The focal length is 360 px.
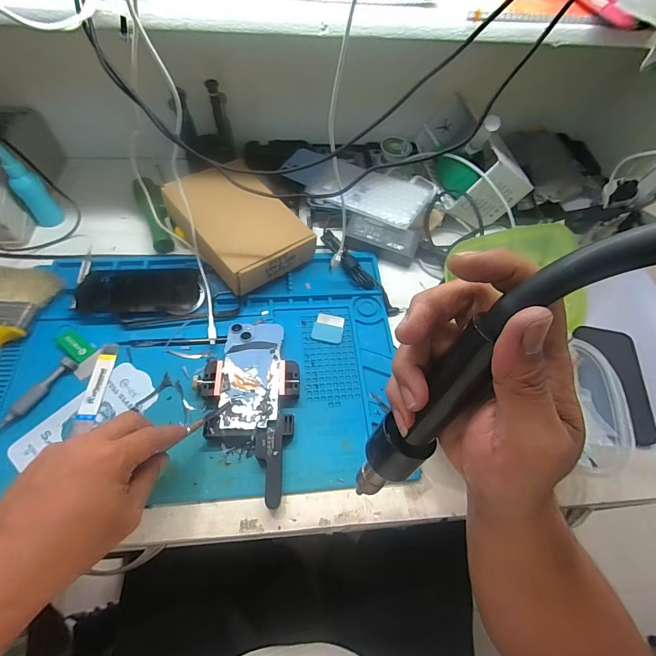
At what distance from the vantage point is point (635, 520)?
1094 millimetres

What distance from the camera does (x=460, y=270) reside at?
0.592 feet

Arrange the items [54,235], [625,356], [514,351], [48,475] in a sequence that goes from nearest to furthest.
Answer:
1. [514,351]
2. [48,475]
3. [625,356]
4. [54,235]

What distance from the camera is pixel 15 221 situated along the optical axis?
1.668ft

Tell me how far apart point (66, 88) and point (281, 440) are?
0.65 metres

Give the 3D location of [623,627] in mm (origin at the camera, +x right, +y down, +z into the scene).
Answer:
(213, 216, 263)

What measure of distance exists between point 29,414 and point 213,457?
0.21 meters

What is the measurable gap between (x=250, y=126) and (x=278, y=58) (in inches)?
4.43

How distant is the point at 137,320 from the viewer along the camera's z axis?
0.46m

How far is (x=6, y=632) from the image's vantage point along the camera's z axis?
0.22 m

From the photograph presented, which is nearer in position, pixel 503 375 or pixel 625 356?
pixel 503 375

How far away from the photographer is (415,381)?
210mm

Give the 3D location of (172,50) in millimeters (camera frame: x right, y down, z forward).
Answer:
(-213, -381, 500)

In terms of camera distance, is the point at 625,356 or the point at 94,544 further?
the point at 625,356

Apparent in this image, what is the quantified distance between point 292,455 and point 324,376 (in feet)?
0.33

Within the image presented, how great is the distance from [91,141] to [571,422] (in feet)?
2.61

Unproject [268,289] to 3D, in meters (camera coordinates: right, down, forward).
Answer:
(-0.083, -0.054, 0.507)

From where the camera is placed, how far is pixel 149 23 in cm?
33.4

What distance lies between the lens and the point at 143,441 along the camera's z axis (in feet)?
0.97

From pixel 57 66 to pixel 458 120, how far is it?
0.64m

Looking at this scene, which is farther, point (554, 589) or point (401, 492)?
point (401, 492)

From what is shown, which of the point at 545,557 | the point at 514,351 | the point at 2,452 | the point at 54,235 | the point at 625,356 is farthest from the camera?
the point at 54,235

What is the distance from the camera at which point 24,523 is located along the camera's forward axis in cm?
23.5
